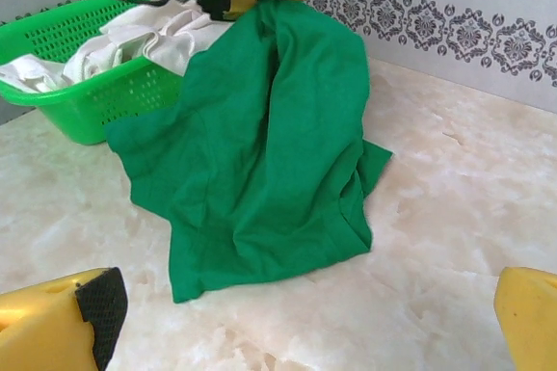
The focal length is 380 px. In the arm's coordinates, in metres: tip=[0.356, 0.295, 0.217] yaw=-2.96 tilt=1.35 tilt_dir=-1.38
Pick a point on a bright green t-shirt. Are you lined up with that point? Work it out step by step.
Bright green t-shirt: at (271, 141)
Where the gripper would land if it went straight down: below the image
Error right in the image ~ -0.038 m
Error up in the image ~ 0.203 m
Image right, in the arm's axes = (cos(yaw), sin(yaw)) = (cos(-2.96), sin(-2.96)) = (-0.984, -0.181)
Image up, in the arm's axes = (-sin(yaw), cos(yaw)) = (0.181, -0.984)
Move = error right * image right + error up * image up = -0.038 * (-0.984, -0.181) + 0.203 * (0.181, -0.984) = (0.074, -0.193) m
Goal = tip + move = (0.356, 0.295) + (0.074, -0.193) = (0.430, 0.102) m
Distance to move = sqrt(0.074**2 + (-0.193)**2) = 0.207 m
Lined up (within 0.02 m)? 0.207 >= 0.02, so no
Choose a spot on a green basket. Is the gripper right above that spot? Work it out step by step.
Green basket: at (88, 101)
Where the gripper would land if it went straight down: below the image
Error right in the image ~ -0.250 m
Error up in the image ~ 0.305 m
Image right, in the arm's axes = (cos(yaw), sin(yaw)) = (cos(-2.96), sin(-2.96)) = (-0.984, -0.181)
Image up, in the arm's axes = (-sin(yaw), cos(yaw)) = (0.181, -0.984)
Move = error right * image right + error up * image up = -0.250 * (-0.984, -0.181) + 0.305 * (0.181, -0.984) = (0.301, -0.255) m
Goal = tip + move = (0.356, 0.295) + (0.301, -0.255) = (0.657, 0.040) m
Distance to move = sqrt(0.301**2 + (-0.255)**2) = 0.394 m
Lined up (within 0.02 m)? 0.394 >= 0.02, so no
